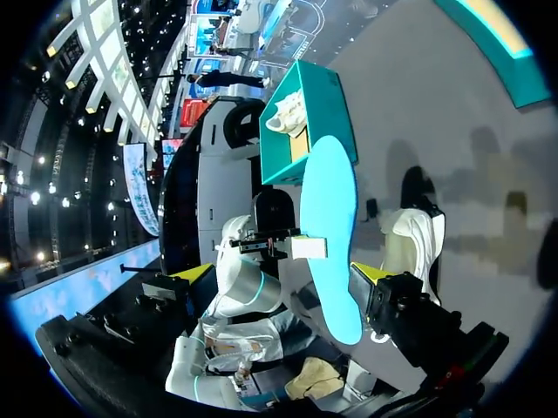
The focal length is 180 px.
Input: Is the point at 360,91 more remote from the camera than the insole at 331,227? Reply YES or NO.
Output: YES
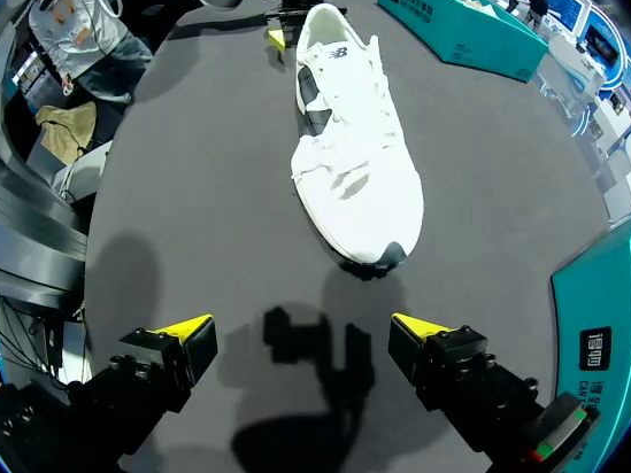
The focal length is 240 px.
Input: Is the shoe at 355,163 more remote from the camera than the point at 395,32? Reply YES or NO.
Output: NO
